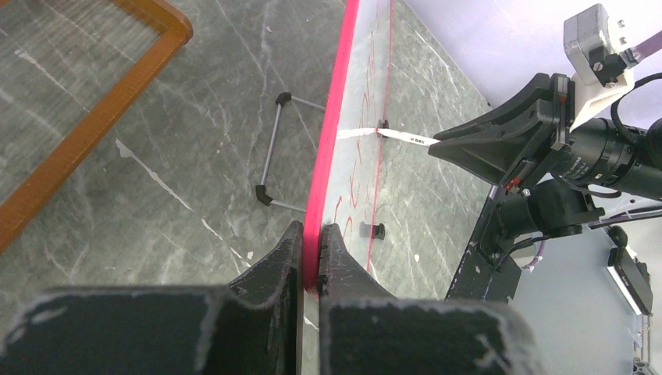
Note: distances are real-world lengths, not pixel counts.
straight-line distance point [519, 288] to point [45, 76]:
0.71 m
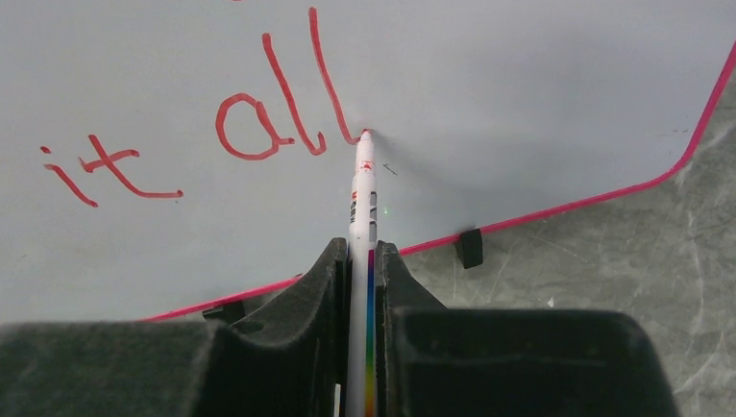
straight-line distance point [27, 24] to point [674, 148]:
0.31 m
